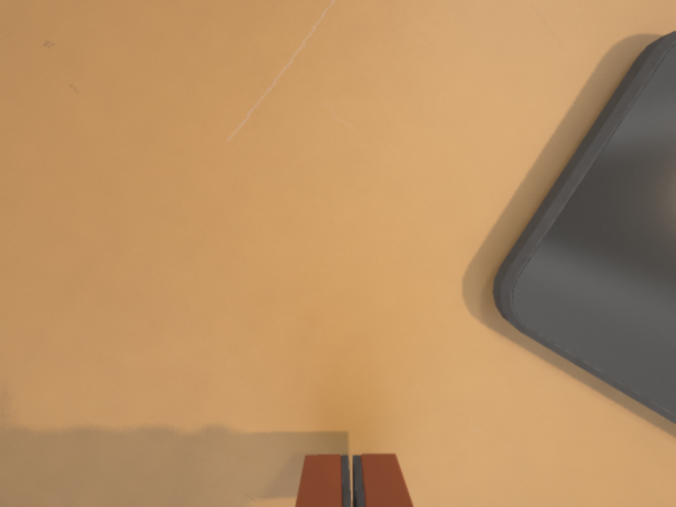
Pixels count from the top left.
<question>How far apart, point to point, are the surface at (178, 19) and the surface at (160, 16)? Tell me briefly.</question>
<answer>Going straight from the surface at (178, 19) to the surface at (160, 16) covers 4 millimeters.</answer>
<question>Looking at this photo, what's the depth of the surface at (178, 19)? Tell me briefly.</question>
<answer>From the viewpoint of this photo, the surface at (178, 19) is 99 millimeters away.</answer>
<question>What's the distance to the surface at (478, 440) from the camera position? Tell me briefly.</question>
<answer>The z-distance from the camera to the surface at (478, 440) is 114 millimeters.</answer>
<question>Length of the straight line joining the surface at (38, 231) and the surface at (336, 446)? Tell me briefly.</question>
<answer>The straight-line distance between the surface at (38, 231) and the surface at (336, 446) is 84 millimeters.</answer>
